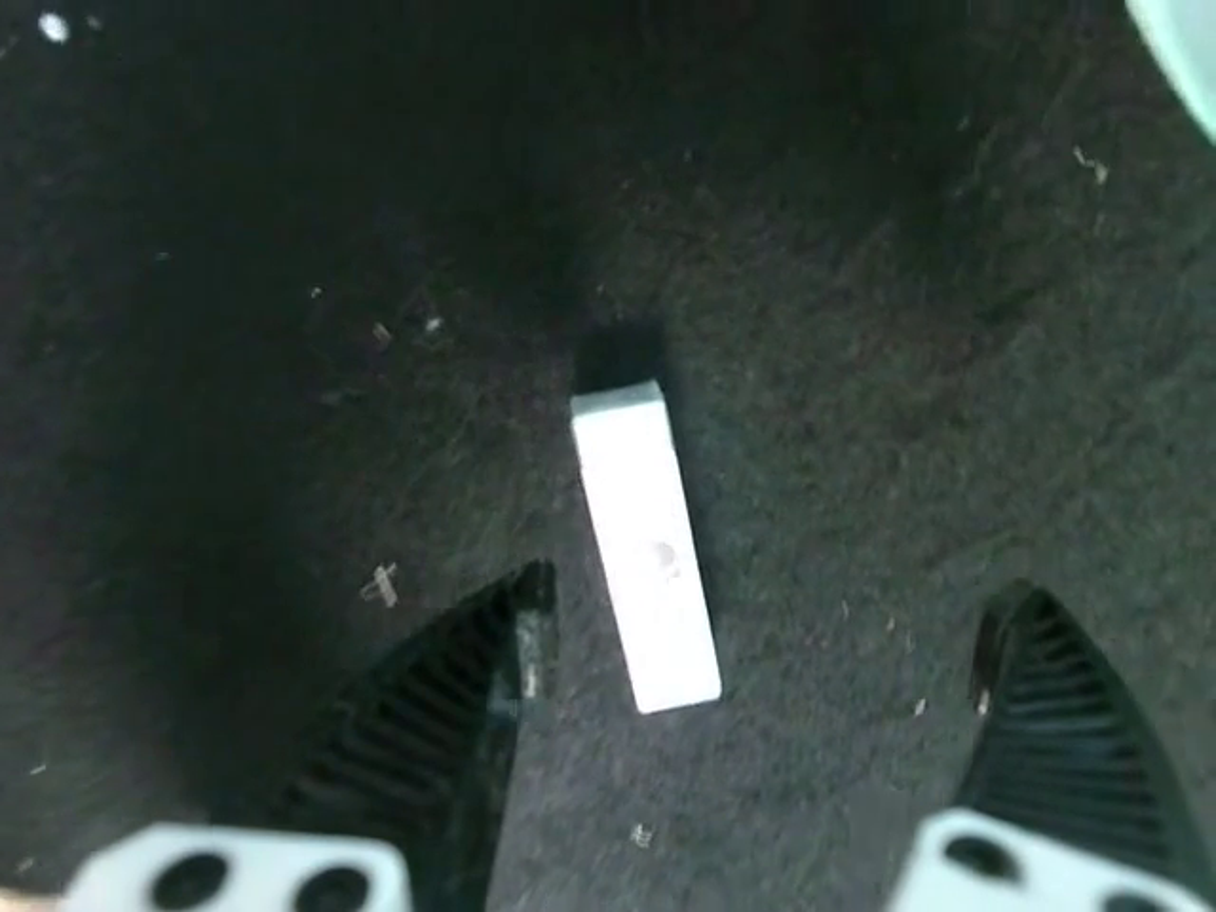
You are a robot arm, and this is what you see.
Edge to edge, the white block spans 0.018 m.
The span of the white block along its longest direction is 0.067 m.
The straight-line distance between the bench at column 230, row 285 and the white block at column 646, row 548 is 0.091 m.
